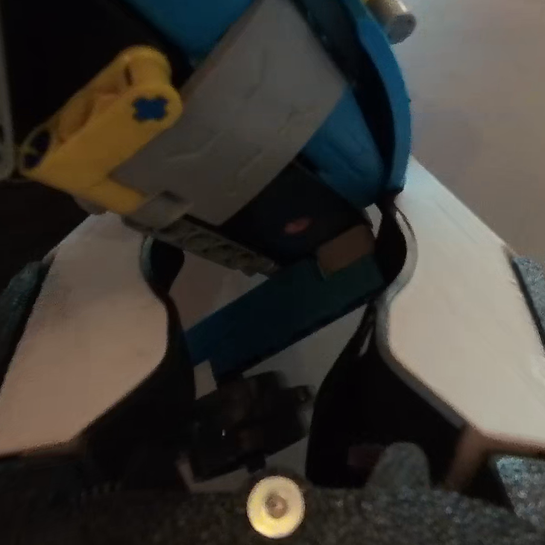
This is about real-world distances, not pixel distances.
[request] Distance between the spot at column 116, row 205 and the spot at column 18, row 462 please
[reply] About 4cm.
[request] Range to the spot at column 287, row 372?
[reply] About 20cm.
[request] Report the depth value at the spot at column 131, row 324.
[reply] About 8cm.
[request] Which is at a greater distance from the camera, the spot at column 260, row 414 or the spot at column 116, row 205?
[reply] The spot at column 260, row 414.
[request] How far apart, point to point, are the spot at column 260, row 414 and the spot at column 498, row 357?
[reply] About 6cm.
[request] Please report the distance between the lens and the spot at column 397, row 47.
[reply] About 27cm.
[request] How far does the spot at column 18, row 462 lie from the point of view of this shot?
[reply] About 6cm.
